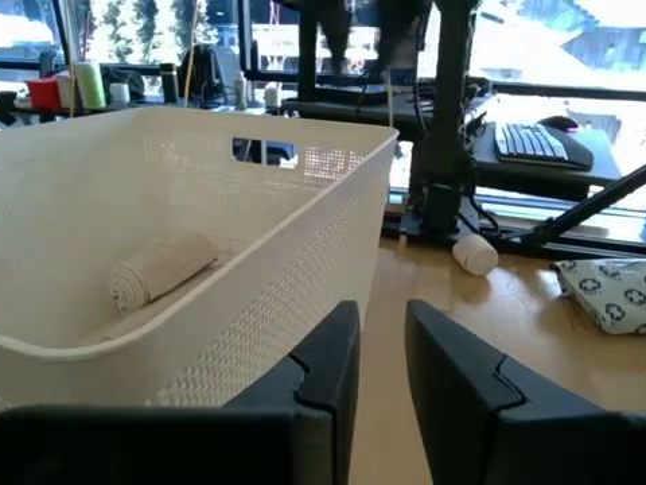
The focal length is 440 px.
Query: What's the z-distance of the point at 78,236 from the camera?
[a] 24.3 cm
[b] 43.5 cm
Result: b
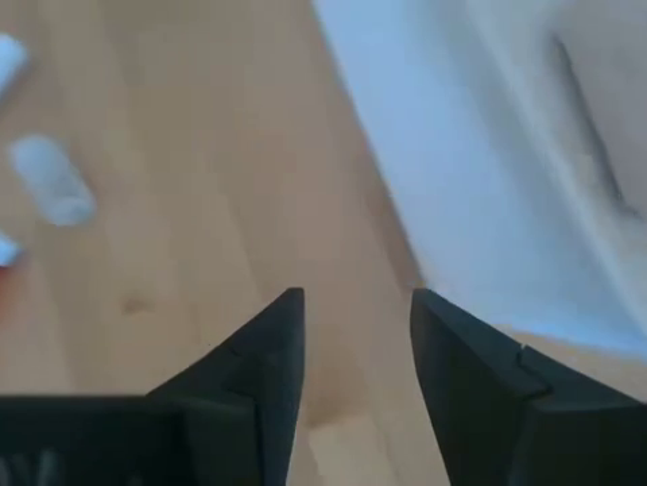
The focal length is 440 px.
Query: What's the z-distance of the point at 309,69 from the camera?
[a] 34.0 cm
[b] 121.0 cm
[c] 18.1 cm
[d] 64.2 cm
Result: a
